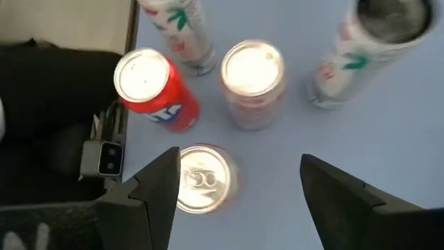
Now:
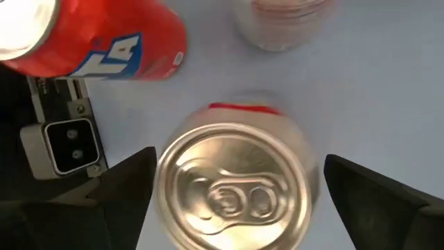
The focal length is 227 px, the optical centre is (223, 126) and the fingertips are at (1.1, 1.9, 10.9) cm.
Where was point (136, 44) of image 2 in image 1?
[179, 109]
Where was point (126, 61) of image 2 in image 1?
[172, 115]
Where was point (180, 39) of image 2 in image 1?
[196, 112]
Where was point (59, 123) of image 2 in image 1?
[108, 143]
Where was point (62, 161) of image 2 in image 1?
[101, 167]
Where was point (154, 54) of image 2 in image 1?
[183, 115]
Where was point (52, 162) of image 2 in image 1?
[97, 165]
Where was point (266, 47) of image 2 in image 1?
[241, 125]
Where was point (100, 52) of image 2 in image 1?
[166, 108]
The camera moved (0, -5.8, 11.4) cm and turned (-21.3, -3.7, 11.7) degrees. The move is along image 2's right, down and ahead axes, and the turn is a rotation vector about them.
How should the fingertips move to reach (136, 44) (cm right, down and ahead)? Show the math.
Same point in image 1: (179, 109)
Lens distortion: small
With the camera's turn undone = (179, 109) rotated by (21.3, 3.7, -11.7) degrees = (179, 28)
Shift in x = 179 - 136 = 43 px
Pixels from centre = 179 - 223 = -44 px
Depth = (focal length · move right - pixels from centre · move ahead) / shift = (227 · 0 - (-44) · 11.4) / 43 = (0 - (-501.6)) / 43 = 501.6 / 43 = 11.7 cm
Right of the camera = (x - centre x) · depth / focal length = (136 - 223) · 11.7 / 227 = -4.5 cm
Down from the camera = (y - centre y) · depth / focal length = (44 - 126) · 11.7 / 227 = -4.2 cm
From the fingertips = (right, down, depth) - fingertips = (-4.5, -4.2, 11.7) - (1.1, 1.9, 10.9) = (-5.6, -6.1, 0.8) cm
Between the fingers? no
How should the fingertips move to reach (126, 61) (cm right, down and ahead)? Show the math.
Same point in image 1: (172, 115)
Lens distortion: small
With the camera's turn undone = (172, 115) rotated by (21.3, 3.7, -11.7) degrees = (173, 36)
Shift in x = 173 - 126 = 47 px
Pixels from centre = 173 - 223 = -50 px
Depth = (focal length · move right - pixels from centre · move ahead) / shift = (227 · 0 - (-50) · 11.4) / 47 = (0 - (-570)) / 47 = 570 / 47 = 12.1 cm
Right of the camera = (x - centre x) · depth / focal length = (126 - 223) · 12.1 / 227 = -5.2 cm
Down from the camera = (y - centre y) · depth / focal length = (61 - 126) · 12.1 / 227 = -3.5 cm
From the fingertips = (right, down, depth) - fingertips = (-5.2, -3.5, 12.1) - (1.1, 1.9, 10.9) = (-6.3, -5.4, 1.2) cm
Between the fingers? no
